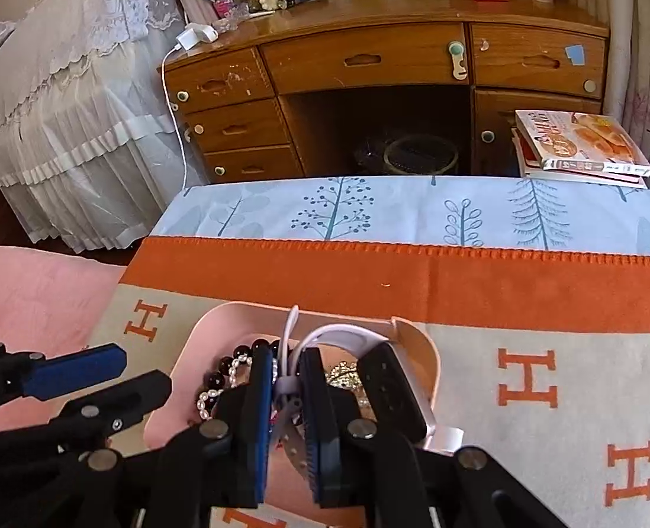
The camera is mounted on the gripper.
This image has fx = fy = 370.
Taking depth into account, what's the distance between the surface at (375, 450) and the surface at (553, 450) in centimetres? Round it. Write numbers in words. nineteen centimetres
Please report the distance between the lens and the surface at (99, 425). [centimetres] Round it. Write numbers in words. nine centimetres
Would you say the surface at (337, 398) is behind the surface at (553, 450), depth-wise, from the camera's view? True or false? false
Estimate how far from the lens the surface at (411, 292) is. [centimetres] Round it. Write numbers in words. twenty-nine centimetres
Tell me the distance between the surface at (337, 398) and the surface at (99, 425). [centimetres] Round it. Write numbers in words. eight centimetres
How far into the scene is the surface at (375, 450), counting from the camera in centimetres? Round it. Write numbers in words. seven centimetres
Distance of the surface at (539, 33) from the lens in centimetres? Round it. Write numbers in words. fifty-five centimetres
